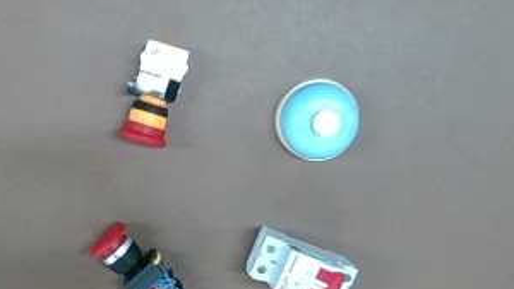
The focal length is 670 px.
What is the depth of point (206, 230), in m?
0.548
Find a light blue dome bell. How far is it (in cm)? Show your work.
Pixel: (317, 117)
Edges: (276, 119), (358, 119)
Size in pixels = 358 − 276 = 82 px
True size ≈ 6.1 cm
Distance = focal length × true size / size in pixels = 670 × 6.1 / 82 = 49.8 cm
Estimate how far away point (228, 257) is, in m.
0.553
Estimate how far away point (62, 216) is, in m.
0.544
